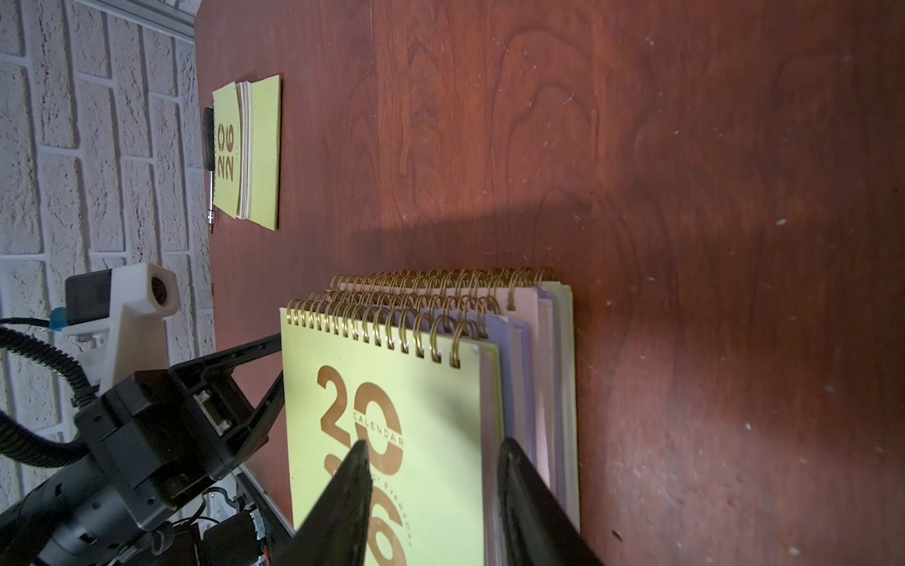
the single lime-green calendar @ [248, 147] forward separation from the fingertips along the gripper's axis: 0.345 metres
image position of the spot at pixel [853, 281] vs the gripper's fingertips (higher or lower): higher
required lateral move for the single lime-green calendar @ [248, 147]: left
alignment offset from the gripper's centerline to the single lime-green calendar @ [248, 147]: left 0.233 metres, up 0.048 metres
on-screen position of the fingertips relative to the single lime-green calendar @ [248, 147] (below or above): below
